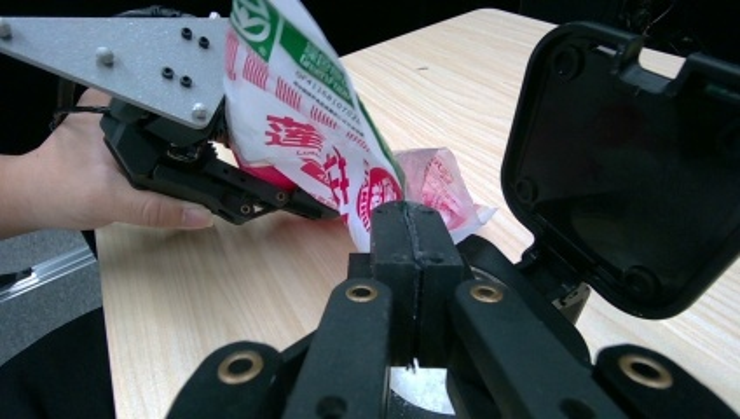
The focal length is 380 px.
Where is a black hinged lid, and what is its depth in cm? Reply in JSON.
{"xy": [620, 171], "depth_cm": 10.7}
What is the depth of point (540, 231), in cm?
14.3
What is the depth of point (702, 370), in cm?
18.7
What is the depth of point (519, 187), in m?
0.15
